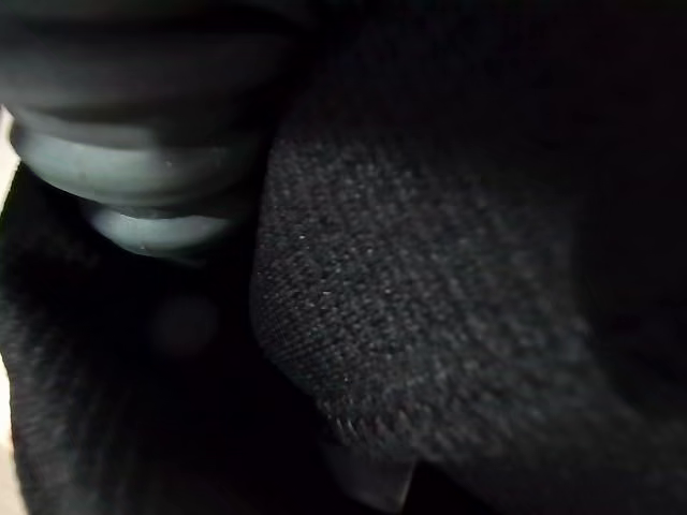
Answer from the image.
Looking at the spot at (596,405) and the spot at (220,226), what sits nearer the lens is the spot at (596,405).
The camera's distance to the spot at (465,173) comes out to 4.6 cm.
Seen from the camera, the spot at (131,50) lies at a depth of 4.2 cm.
